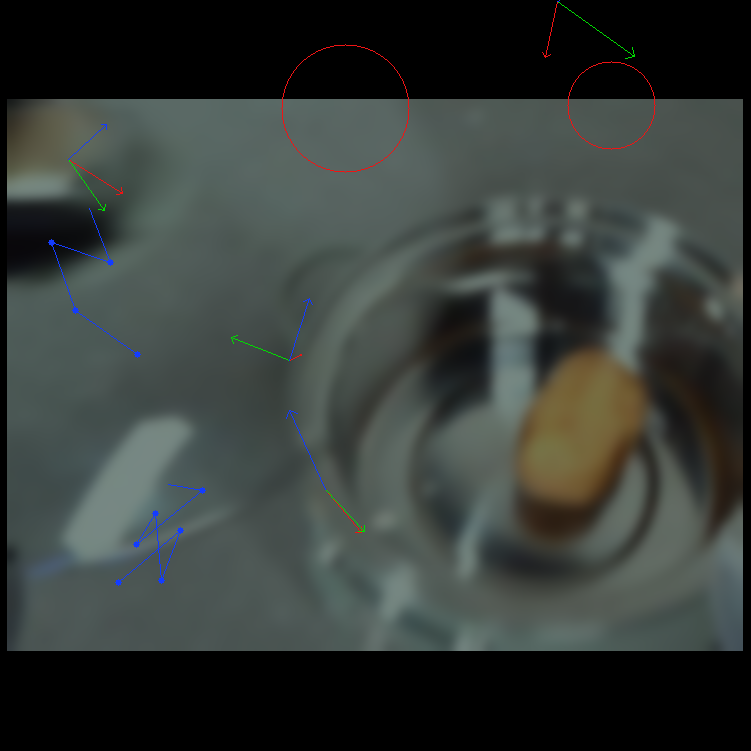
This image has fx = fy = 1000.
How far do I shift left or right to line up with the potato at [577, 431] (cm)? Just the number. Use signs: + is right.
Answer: 9.3
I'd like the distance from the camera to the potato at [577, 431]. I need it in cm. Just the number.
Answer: 49.2
